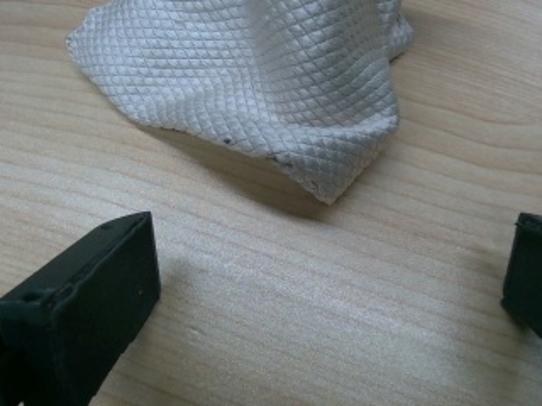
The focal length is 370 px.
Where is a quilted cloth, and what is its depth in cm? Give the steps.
Position in the image: (253, 73)
Opposite edges: (112, 101), (397, 101)
Span in the image = 397 - 112 = 285 px
Real span: about 9.2 cm
Distance = focal length * real span / span in the image = 370 * 9.2 / 285 = 11.9 cm
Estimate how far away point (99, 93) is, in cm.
12.7
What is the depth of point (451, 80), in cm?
13.0
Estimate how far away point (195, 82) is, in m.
0.121
